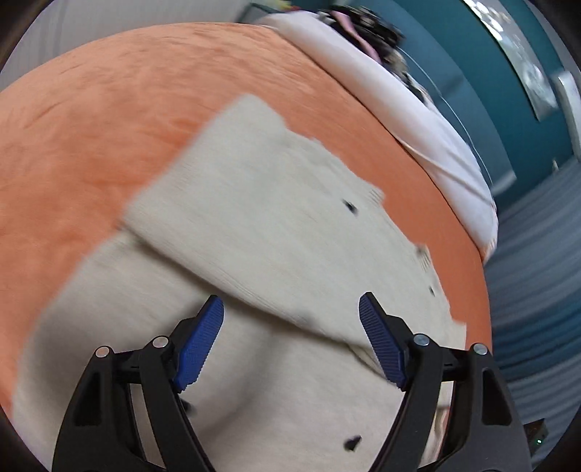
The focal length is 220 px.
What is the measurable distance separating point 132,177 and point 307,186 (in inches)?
6.98

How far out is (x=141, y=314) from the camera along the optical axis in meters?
0.107

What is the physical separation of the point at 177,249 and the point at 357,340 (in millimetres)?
177

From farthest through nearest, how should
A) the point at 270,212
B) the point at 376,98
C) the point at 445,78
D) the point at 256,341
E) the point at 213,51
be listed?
the point at 445,78 → the point at 376,98 → the point at 213,51 → the point at 270,212 → the point at 256,341

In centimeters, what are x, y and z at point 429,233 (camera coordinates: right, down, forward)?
(35.2, -0.8, 48.9)

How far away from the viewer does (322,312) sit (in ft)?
0.610

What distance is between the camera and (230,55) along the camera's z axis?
0.302 meters

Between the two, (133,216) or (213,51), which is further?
(213,51)

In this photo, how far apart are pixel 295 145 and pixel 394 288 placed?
8.95 inches

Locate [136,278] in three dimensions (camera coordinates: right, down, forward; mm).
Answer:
(-94, 26, 112)

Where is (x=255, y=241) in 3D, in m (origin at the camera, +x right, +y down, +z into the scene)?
(-0.027, 0.004, 0.173)

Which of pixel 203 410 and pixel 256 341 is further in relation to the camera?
pixel 256 341

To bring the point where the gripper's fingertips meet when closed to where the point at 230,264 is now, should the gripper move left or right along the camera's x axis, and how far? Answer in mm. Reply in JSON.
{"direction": "left", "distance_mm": 41}

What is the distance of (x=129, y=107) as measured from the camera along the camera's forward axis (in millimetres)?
158

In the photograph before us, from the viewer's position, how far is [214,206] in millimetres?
162

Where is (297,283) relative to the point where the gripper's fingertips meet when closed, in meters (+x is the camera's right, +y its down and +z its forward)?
(0.007, 0.004, 0.052)

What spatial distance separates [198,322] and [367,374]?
194 millimetres

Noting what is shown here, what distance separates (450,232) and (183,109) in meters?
0.862

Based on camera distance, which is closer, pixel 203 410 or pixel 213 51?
pixel 203 410

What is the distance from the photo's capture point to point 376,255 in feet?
0.901

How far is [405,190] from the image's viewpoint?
19.54 inches

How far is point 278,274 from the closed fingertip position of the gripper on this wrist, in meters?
0.044

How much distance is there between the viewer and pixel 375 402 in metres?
0.183

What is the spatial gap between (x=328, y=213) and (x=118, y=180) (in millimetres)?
213

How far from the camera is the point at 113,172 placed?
0.134m

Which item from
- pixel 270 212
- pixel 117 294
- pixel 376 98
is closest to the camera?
pixel 117 294

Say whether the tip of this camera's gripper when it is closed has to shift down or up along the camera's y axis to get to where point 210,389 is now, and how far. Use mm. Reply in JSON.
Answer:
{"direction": "down", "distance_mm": 65}
